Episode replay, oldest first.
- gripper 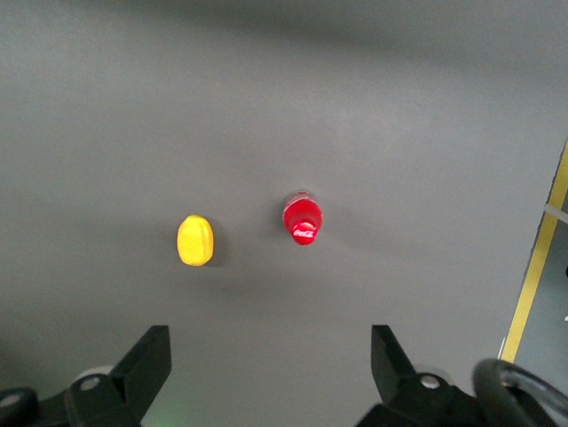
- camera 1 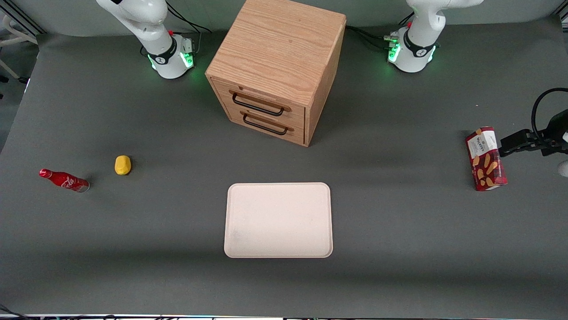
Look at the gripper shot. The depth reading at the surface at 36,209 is 0.543 metres.
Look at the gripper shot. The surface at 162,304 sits 0.571 metres from the camera.
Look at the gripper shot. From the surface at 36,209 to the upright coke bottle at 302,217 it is 0.452 metres.
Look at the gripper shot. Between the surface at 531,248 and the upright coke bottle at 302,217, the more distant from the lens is the surface at 531,248.
